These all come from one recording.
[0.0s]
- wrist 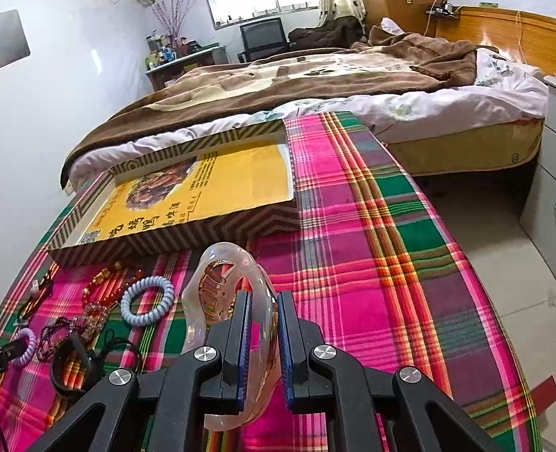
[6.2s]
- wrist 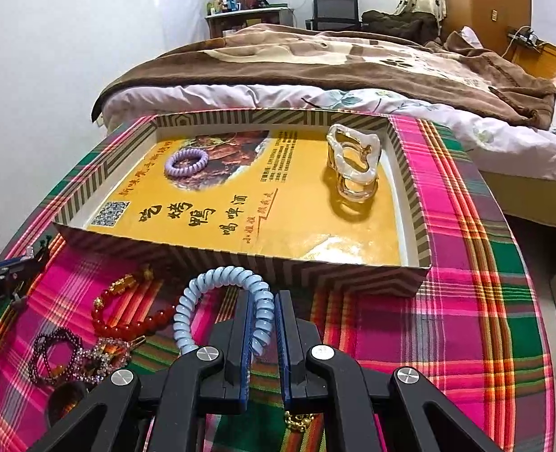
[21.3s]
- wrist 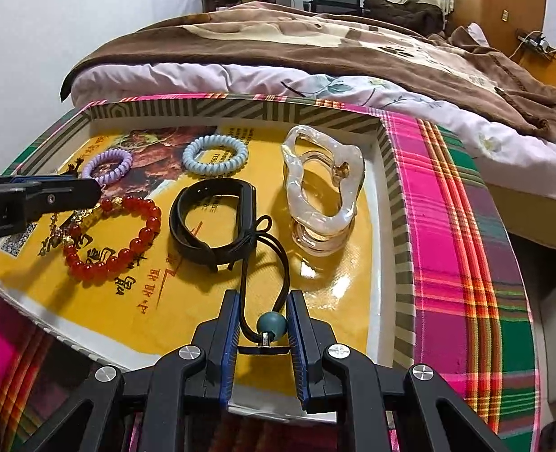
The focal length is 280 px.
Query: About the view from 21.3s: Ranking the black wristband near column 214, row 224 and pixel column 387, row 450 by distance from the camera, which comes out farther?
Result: the black wristband near column 214, row 224
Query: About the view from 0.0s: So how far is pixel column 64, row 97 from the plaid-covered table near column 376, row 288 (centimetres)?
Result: ~205.2 centimetres
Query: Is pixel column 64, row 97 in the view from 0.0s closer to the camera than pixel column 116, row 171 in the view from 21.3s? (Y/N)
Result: N
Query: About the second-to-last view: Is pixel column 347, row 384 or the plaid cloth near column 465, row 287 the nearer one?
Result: pixel column 347, row 384
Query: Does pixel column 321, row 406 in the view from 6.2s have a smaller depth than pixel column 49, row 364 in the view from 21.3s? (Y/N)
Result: Y
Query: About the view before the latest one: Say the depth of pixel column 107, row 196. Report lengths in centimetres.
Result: ~28.1 centimetres
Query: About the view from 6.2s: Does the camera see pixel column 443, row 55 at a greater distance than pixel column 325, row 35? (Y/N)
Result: N
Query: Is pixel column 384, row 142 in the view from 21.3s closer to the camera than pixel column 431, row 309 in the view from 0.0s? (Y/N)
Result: N
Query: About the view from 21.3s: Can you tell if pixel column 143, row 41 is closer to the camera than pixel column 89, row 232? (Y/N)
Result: N
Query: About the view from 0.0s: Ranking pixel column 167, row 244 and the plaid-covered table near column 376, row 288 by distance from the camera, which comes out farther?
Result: pixel column 167, row 244
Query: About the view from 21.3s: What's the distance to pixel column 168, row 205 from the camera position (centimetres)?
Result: ~18.5 centimetres
